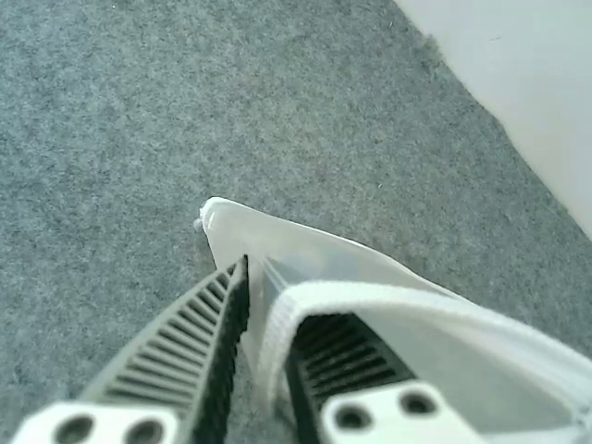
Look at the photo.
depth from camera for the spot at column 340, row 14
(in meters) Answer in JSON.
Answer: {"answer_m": 0.432}
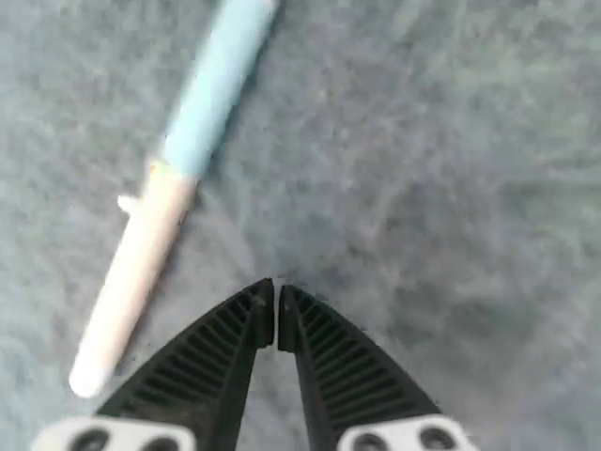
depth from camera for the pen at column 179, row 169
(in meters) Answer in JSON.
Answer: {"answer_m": 0.121}
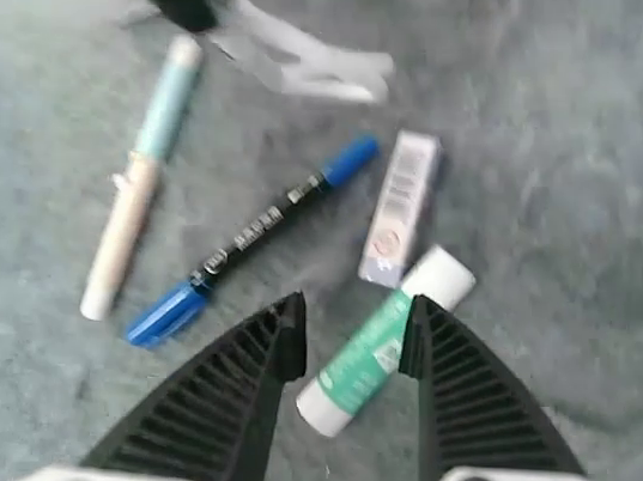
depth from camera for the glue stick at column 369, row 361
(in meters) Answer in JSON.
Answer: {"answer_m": 0.212}
